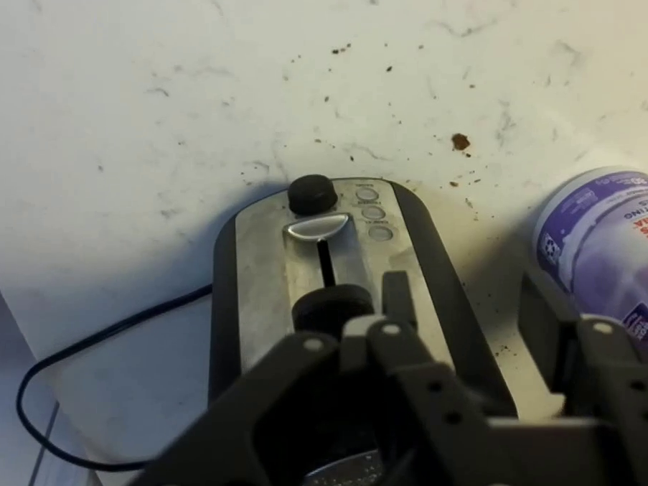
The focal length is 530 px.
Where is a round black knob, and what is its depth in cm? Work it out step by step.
Location: (310, 192)
Endpoints: (288, 198), (334, 190)
Size in the image = √((334 − 288)² + (198 − 190)²) = 47 px
Actual size ≈ 2.8 cm
Depth = focal length × actual size ÷ size in the image = 530 × 2.8 ÷ 47 = 31.6 cm
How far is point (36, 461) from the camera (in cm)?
57.6
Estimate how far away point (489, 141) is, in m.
0.363
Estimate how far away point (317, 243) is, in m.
0.304
